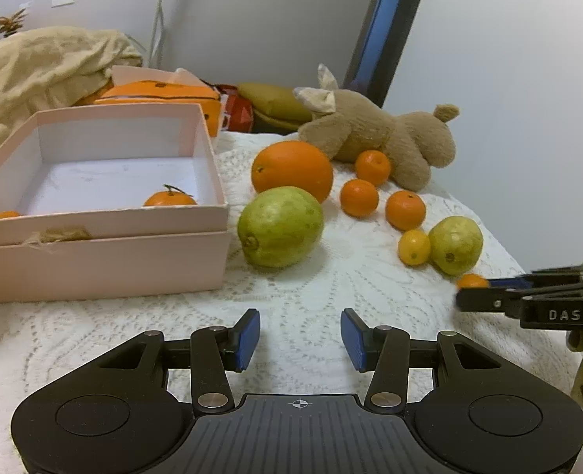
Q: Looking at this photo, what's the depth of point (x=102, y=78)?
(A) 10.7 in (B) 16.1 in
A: B
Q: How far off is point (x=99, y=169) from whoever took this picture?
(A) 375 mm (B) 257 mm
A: B
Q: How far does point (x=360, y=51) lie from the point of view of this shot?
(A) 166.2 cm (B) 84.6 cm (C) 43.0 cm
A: A
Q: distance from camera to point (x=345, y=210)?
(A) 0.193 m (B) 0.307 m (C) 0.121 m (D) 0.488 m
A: B
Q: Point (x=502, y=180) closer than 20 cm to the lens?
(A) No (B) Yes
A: A
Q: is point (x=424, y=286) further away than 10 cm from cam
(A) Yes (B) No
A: A
